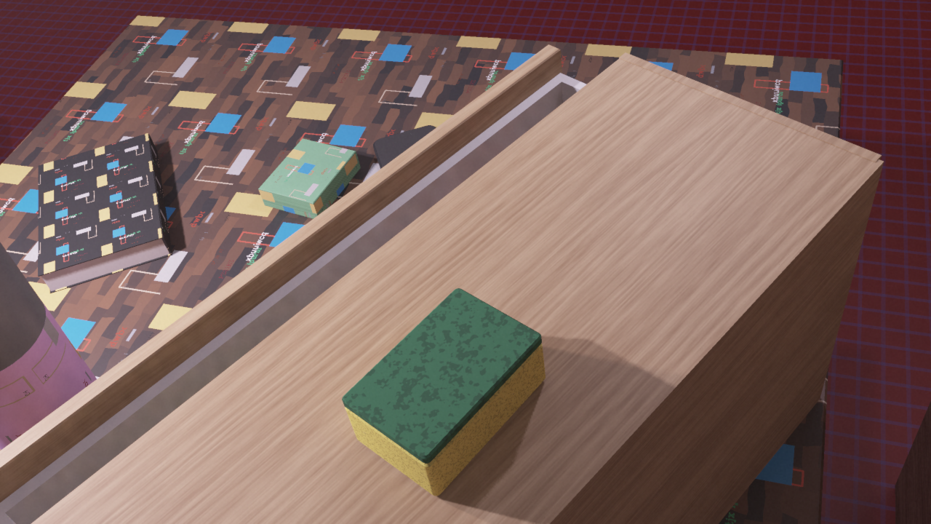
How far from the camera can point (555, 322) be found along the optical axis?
498 mm

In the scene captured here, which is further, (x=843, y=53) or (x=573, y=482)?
(x=843, y=53)

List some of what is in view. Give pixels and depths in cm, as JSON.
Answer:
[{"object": "sponge", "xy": [446, 389], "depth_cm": 43.2}, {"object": "book", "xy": [101, 213], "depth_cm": 95.3}]

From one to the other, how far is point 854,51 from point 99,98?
197.4 cm

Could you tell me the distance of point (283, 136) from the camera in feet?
3.438

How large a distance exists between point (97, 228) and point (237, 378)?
1.691ft

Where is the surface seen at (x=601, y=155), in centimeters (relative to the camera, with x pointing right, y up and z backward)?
(8.7, 6.8, -58.5)

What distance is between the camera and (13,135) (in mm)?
2630

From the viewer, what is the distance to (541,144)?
60.0cm

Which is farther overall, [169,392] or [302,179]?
[302,179]

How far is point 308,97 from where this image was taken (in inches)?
43.03

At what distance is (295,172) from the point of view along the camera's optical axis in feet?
3.154

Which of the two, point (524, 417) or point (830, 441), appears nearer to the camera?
point (524, 417)

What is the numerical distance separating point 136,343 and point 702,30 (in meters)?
2.082

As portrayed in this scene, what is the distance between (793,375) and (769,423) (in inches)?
1.50

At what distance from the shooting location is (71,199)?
976 millimetres

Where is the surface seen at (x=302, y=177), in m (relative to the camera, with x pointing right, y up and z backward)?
(-0.169, 0.088, -0.955)

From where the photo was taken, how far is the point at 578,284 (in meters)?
0.514
